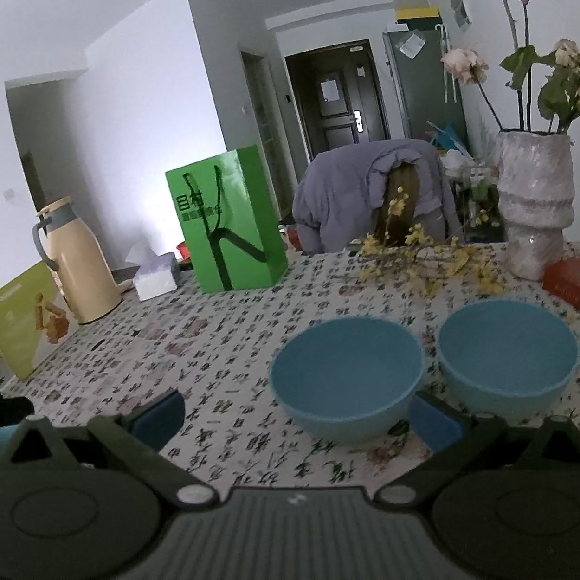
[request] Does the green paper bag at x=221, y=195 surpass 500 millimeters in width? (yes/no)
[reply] no
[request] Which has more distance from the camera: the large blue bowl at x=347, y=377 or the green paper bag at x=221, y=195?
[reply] the green paper bag
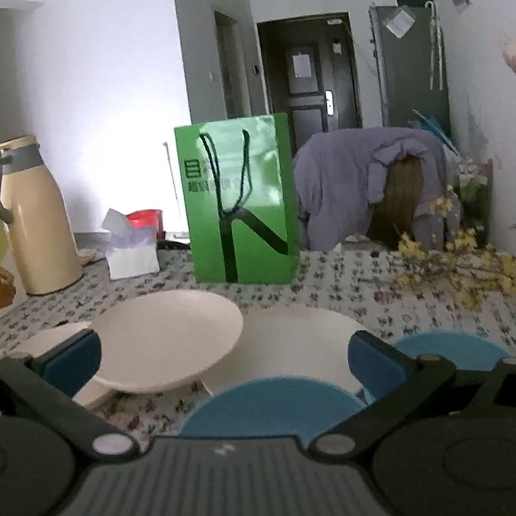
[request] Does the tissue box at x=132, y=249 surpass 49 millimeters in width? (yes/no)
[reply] yes
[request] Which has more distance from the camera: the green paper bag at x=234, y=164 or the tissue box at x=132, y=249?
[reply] the tissue box
